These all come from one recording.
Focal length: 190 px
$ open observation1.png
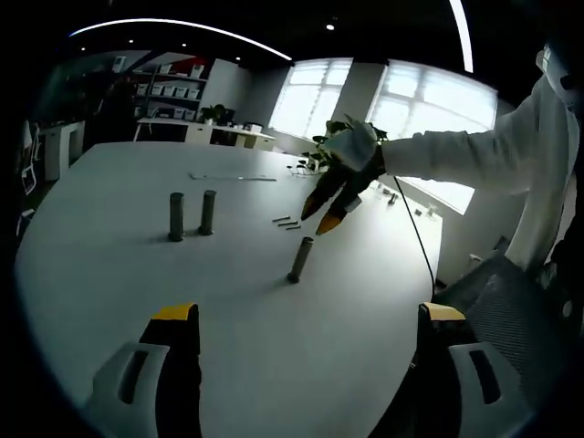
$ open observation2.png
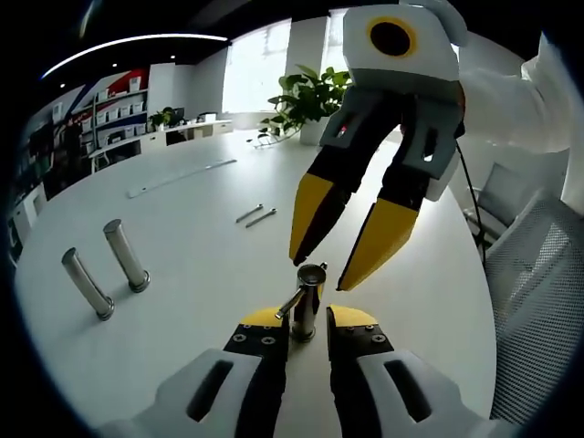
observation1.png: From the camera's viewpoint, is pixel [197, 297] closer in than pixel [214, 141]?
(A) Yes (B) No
A

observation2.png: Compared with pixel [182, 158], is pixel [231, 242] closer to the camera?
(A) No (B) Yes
B

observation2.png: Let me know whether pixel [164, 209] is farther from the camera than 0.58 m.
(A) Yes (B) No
B

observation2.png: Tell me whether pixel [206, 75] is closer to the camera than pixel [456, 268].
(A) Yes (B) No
B

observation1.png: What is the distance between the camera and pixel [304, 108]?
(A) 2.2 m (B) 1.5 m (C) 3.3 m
C

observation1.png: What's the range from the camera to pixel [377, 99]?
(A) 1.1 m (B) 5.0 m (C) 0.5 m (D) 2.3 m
D

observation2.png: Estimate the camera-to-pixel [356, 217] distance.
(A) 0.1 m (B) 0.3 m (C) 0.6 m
B

